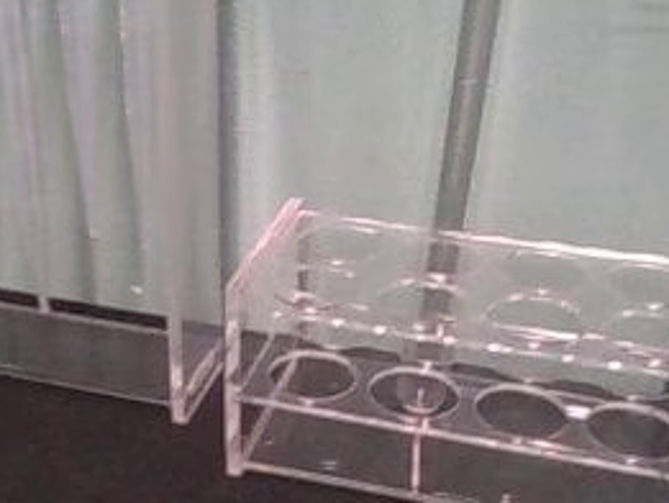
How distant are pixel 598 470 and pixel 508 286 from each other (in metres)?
0.076

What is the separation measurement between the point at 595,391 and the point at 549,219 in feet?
0.220

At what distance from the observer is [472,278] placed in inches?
15.23

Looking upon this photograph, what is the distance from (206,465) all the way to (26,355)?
4.02 inches

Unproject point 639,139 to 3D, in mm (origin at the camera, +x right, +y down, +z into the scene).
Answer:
(103, -37, 360)

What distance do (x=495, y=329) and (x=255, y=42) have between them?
139mm

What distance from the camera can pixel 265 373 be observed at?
38.3 cm

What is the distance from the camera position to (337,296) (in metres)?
0.406

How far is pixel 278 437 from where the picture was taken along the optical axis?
35.7cm

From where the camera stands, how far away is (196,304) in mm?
403

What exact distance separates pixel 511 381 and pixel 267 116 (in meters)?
0.136

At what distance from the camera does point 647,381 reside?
384mm

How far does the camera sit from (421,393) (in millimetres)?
378

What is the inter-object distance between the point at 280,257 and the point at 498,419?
10.3cm

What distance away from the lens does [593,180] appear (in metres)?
0.371

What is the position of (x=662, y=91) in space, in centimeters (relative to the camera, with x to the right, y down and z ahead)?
(10.7, -5.2, 35.2)

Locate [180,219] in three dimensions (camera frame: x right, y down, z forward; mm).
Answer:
(-62, -13, 401)

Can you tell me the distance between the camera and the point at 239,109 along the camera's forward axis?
15.49 inches
